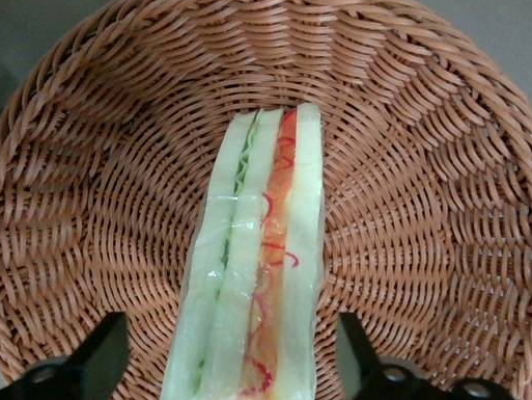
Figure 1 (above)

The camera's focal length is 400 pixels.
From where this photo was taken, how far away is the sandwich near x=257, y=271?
~14.9cm.
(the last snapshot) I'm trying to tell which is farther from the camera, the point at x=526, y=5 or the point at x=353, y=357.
The point at x=526, y=5.
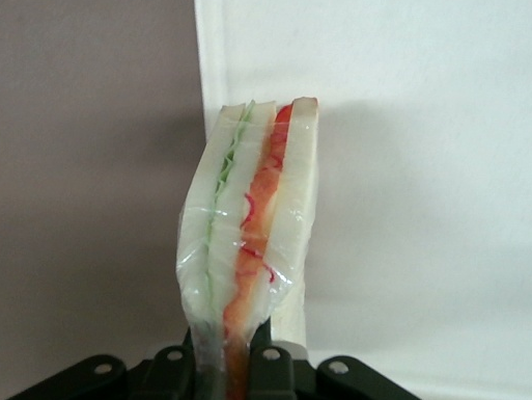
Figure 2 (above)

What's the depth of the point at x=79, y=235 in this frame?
~27.2cm.
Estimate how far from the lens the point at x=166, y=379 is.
~10.5cm.
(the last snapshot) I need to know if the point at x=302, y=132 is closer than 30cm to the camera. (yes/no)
Yes.
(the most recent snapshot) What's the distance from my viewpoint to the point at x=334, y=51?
~19.9cm.
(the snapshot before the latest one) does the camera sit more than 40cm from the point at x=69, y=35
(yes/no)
No.
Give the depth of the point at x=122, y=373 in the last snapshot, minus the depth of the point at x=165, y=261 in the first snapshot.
-12.8cm.
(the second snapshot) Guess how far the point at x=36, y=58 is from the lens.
~23.7cm.
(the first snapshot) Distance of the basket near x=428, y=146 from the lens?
~21.6cm.
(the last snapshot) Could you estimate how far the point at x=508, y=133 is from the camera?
~19.4cm.
